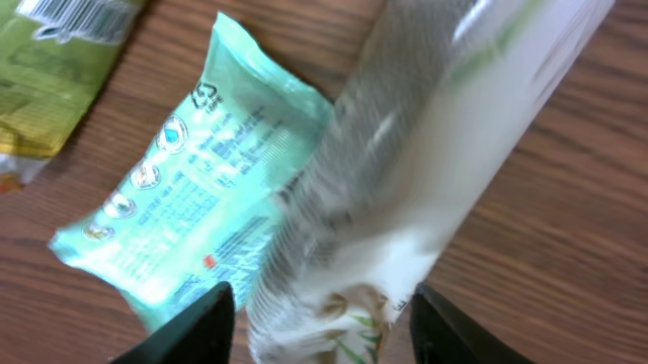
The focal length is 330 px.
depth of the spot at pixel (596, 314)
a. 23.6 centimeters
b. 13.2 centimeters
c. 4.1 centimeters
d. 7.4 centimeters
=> b
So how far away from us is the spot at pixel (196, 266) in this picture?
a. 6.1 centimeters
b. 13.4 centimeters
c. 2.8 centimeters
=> b
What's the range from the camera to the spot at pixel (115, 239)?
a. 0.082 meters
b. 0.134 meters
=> b
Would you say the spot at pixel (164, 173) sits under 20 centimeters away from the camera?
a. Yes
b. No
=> a
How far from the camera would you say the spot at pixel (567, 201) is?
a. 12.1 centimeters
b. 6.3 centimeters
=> a
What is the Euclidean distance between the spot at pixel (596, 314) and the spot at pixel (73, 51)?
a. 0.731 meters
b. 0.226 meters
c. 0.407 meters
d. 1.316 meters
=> b
